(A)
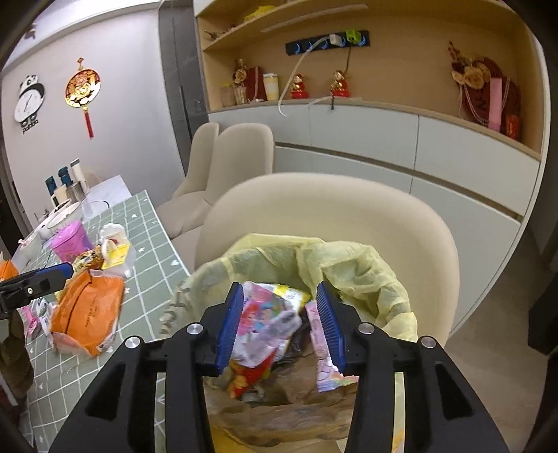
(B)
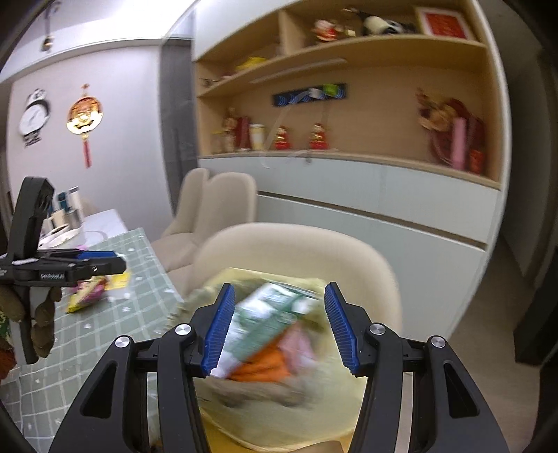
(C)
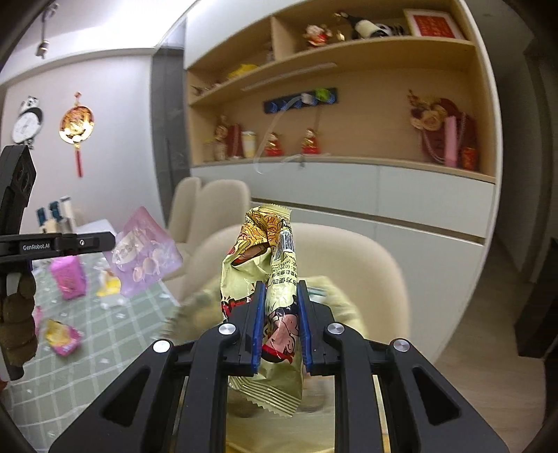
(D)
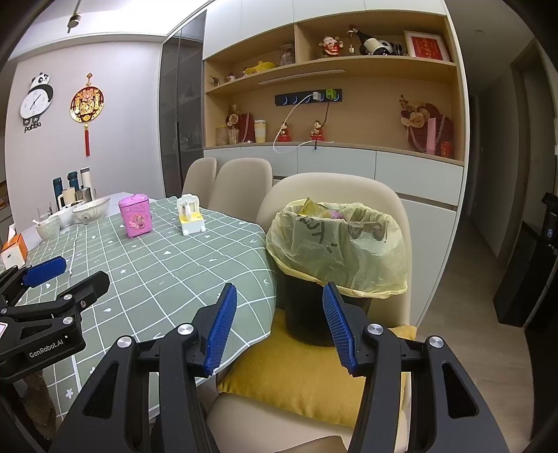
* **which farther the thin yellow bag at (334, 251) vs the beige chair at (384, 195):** the beige chair
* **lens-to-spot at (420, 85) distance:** 0.773 m
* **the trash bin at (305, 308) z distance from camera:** 0.374 m
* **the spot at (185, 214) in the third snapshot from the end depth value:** 1.385 m
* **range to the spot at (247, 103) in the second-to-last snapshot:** 1.234 m
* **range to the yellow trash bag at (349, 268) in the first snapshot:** 0.220 m
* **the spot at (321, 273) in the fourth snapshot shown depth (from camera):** 0.327 m
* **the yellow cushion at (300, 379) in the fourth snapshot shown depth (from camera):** 0.346 m
